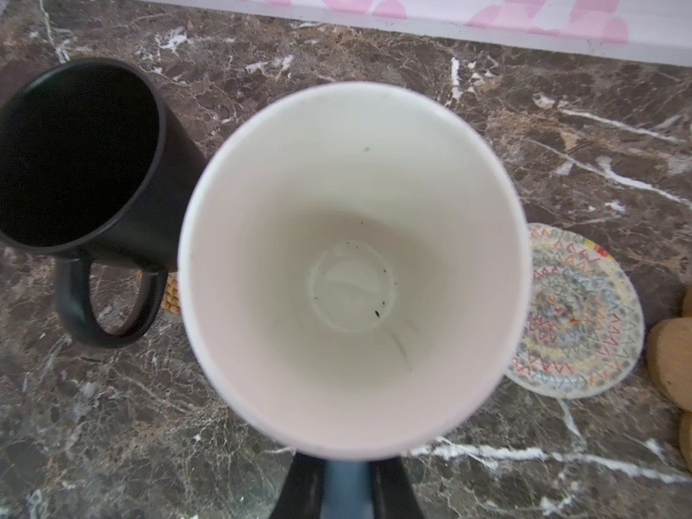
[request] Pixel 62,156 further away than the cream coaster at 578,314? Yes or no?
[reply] no
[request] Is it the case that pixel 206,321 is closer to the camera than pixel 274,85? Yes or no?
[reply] yes
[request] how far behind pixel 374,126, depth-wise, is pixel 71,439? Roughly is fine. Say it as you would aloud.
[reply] five inches
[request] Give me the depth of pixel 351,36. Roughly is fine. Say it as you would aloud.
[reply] ten inches
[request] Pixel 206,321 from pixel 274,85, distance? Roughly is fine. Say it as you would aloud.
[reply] ten inches
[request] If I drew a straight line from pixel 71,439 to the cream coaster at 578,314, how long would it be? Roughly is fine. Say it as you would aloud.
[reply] fourteen inches
